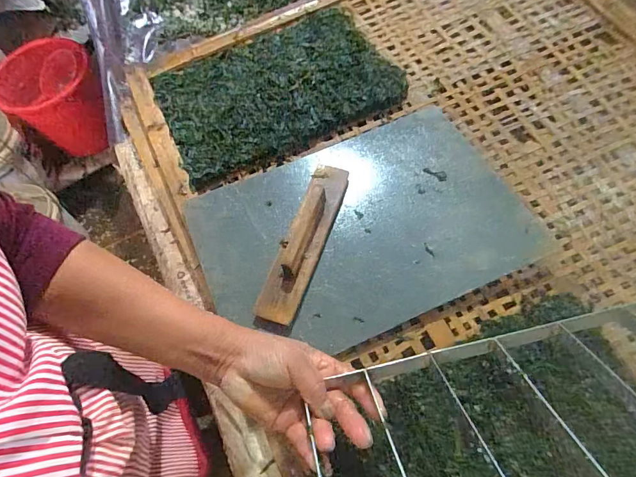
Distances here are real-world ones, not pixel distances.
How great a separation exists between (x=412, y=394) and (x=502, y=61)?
0.561 meters

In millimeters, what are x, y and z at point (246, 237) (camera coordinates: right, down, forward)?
(-97, 0, 523)

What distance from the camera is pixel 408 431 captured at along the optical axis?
1.361ft

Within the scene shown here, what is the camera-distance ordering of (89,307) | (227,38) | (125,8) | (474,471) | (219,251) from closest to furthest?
(89,307)
(474,471)
(219,251)
(227,38)
(125,8)

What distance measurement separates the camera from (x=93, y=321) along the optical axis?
320mm

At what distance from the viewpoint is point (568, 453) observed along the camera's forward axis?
40.5cm

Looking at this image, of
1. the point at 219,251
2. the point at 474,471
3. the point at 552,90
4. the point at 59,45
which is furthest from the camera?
the point at 59,45

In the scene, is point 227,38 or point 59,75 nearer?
point 227,38

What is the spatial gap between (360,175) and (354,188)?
0.93 inches

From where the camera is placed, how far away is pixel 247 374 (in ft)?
1.079

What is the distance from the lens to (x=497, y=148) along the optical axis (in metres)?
0.598

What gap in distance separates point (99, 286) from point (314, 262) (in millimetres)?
249

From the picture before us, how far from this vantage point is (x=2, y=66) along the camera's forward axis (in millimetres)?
1371

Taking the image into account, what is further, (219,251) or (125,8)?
(125,8)

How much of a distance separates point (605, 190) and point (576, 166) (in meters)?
0.050

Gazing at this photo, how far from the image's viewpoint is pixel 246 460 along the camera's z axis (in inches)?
18.12

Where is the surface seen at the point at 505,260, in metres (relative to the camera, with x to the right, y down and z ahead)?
(0.229, 0.028, 0.490)

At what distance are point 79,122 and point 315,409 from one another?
159.1 cm

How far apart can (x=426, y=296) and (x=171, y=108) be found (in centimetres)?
49.7

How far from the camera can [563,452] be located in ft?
1.330

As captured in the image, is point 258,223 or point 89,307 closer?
point 89,307

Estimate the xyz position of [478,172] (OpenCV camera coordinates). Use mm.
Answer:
(227, -93, 569)

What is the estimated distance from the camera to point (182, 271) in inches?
22.62
